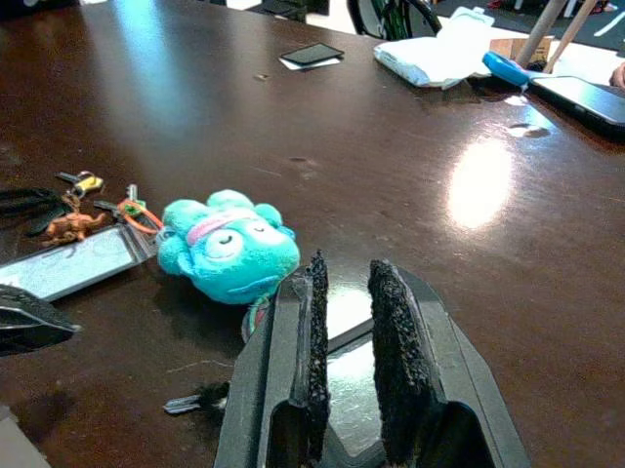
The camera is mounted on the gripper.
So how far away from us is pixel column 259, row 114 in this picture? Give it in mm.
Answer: 447 millimeters.
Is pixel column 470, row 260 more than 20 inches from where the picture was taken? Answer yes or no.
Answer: No
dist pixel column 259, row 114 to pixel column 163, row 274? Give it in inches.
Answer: About 9.7 inches.
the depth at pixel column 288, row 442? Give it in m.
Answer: Around 0.067 meters.
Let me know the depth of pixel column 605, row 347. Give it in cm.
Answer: Maybe 22.2 centimeters.
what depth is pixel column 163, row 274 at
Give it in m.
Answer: Around 0.264 meters.
